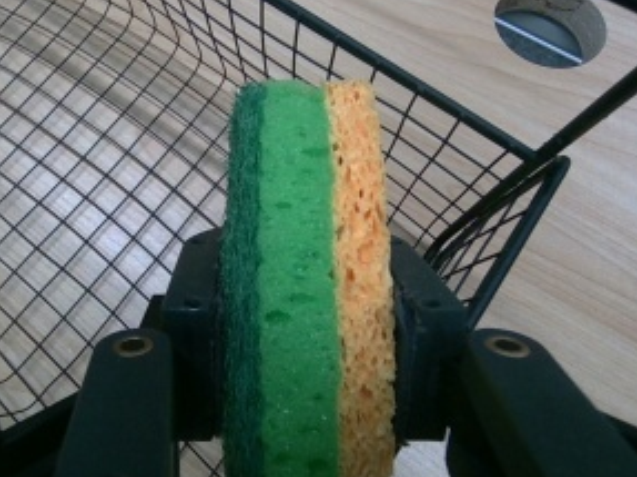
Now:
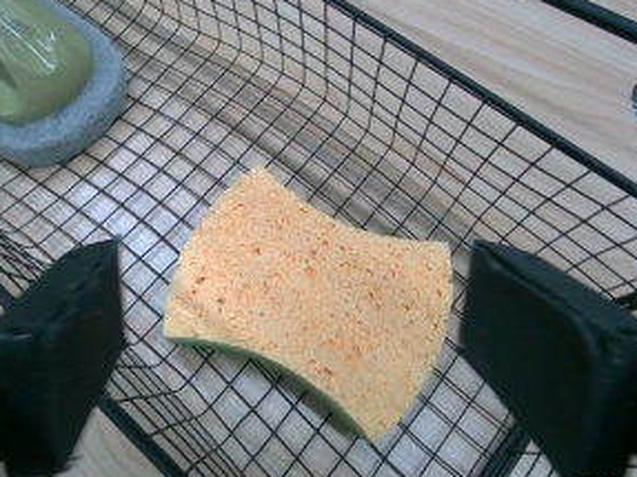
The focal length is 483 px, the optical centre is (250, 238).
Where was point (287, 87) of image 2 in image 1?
[118, 17]
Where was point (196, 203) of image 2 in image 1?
[13, 150]
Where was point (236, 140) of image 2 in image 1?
[60, 79]
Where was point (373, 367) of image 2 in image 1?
hidden
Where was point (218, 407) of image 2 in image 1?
[27, 371]
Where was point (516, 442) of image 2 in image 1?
hidden
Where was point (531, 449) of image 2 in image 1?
hidden
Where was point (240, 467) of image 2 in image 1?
hidden
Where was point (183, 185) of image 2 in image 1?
[0, 132]
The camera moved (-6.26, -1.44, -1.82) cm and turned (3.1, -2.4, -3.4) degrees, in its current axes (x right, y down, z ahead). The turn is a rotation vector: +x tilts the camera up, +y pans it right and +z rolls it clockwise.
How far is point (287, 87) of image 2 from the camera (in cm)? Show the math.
Match in image 1: (118, 17)
Lens distortion: small
Corrected for the turn = (118, 17) rotated by (-3.1, 2.4, 3.4) degrees = (154, 43)
Disparity in x = 154 − 287 = -133 px
Pixels from centre = 154 − 250 = -96 px
Depth = (focal length × move right − pixels from centre × move ahead) ÷ disparity = (483 × (-6.26) − (-96) × (-1.82)) ÷ (-133) = (-3023.58 − 174.72) ÷ (-133) = -3198.3 ÷ (-133) = 24.0 cm
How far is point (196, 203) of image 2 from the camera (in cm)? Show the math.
Match in image 1: (13, 150)
Lens distortion: small
Corrected for the turn = (13, 150) rotated by (-3.1, 2.4, 3.4) degrees = (44, 165)
Disparity in x = 44 − 196 = -152 px
Pixels from centre = 44 − 250 = -206 px
Depth = (focal length × move right − pixels from centre × move ahead) ÷ disparity = (483 × (-6.26) − (-206) × (-1.82)) ÷ (-152) = (-3023.58 − 374.92) ÷ (-152) = -3398.5 ÷ (-152) = 22.4 cm
